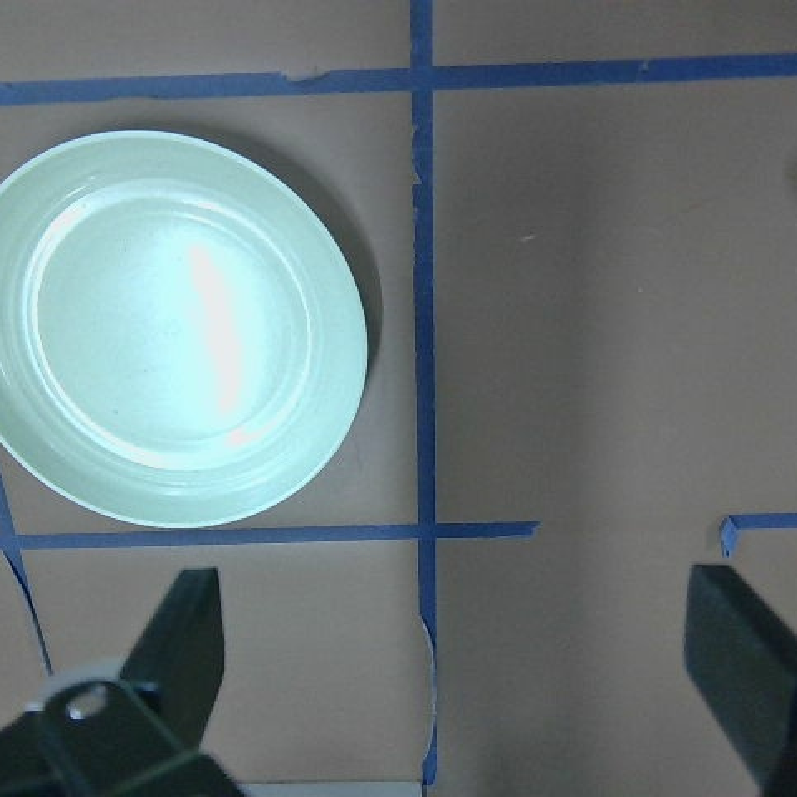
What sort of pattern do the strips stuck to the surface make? They form a rough grid of crossing blue lines.
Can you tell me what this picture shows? A pale green plate sits on a brownish surface marked with blue tape, with dark gripper fingers showing at the lower edges.
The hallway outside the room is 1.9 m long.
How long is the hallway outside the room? 1.9 m
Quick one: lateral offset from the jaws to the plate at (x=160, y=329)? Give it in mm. Estimate: 134 mm to the left.
